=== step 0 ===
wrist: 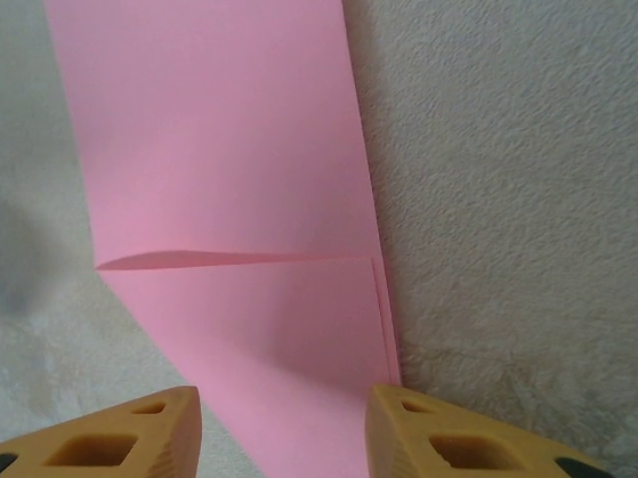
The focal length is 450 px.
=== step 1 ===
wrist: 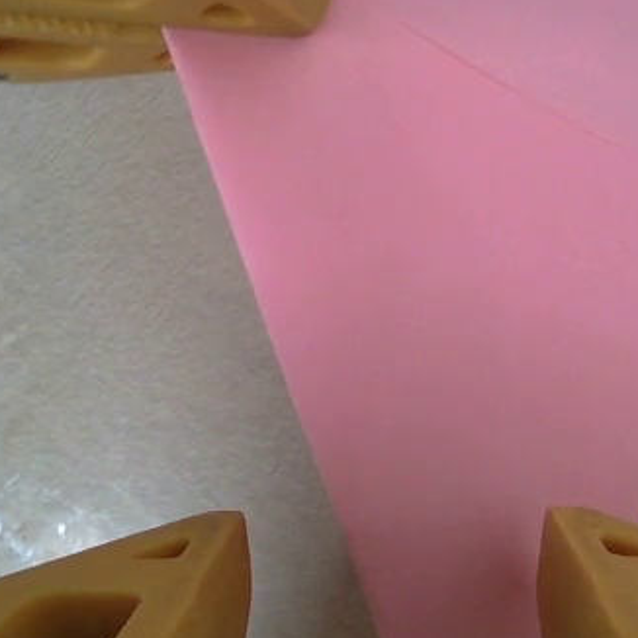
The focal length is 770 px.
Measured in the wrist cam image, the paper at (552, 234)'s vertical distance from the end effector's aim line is 1.1 in up.
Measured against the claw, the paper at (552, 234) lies right.
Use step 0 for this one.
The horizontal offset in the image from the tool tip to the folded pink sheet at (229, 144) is 0.5 in to the left.
